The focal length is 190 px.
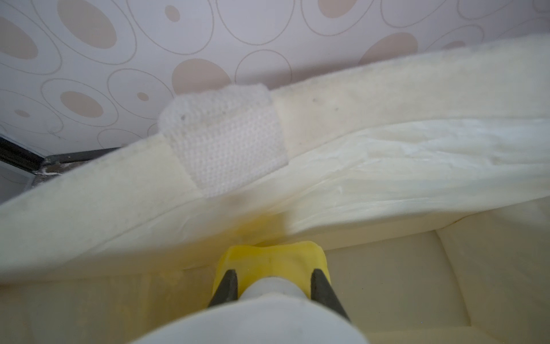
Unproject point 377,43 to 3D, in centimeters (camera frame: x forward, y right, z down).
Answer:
(31.7, 17.2, -19.7)

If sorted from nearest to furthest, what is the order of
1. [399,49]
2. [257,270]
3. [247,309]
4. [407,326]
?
[247,309] → [257,270] → [407,326] → [399,49]

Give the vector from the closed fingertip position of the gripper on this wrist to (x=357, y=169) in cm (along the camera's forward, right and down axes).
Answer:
(1.4, 4.8, -5.2)

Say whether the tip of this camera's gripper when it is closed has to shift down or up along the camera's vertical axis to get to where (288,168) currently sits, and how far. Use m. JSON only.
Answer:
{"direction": "up", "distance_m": 0.052}

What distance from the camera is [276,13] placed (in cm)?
26.6

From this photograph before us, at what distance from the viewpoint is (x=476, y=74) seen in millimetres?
67

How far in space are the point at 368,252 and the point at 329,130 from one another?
28.8 cm

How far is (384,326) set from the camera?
26.1cm

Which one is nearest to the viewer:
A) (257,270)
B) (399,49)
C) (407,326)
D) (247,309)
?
(247,309)

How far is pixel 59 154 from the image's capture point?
448 mm

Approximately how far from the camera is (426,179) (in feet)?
0.42

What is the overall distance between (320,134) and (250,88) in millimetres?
32

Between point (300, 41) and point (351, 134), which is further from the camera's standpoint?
point (300, 41)

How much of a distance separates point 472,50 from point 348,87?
0.04 m

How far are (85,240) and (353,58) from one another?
398mm

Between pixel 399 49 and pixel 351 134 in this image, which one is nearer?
pixel 351 134

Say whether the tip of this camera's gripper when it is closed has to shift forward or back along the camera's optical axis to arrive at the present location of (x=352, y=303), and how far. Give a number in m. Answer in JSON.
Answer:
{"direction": "forward", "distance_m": 0.178}

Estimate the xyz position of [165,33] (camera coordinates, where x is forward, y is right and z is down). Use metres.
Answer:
(0.271, -0.151, -0.181)

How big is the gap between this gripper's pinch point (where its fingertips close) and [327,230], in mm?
156

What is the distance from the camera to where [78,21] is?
0.25 metres

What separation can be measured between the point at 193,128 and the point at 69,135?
531 millimetres

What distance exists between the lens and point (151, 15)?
251 millimetres

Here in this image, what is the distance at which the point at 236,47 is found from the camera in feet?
0.98

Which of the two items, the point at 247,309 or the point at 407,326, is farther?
the point at 407,326

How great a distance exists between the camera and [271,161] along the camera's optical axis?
7.9 centimetres

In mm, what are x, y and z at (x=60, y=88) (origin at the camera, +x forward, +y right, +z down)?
(318, -351, -129)
